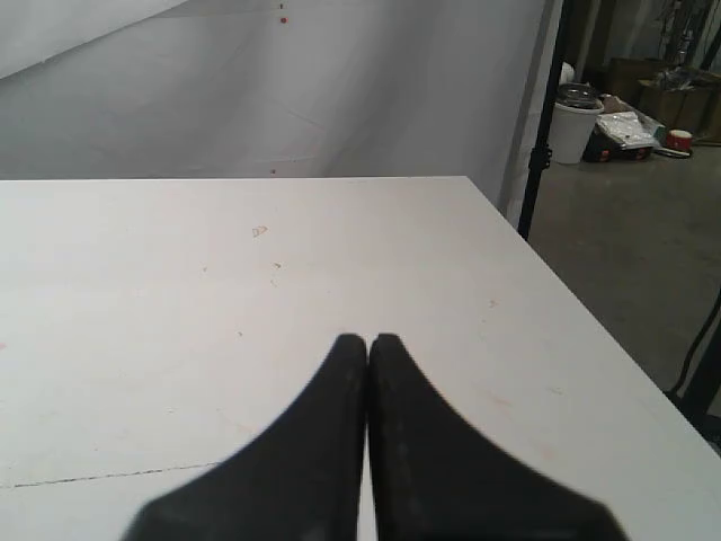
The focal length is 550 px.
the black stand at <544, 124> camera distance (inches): 38.0
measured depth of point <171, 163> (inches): 34.7
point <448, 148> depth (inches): 38.6
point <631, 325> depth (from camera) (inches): 57.0
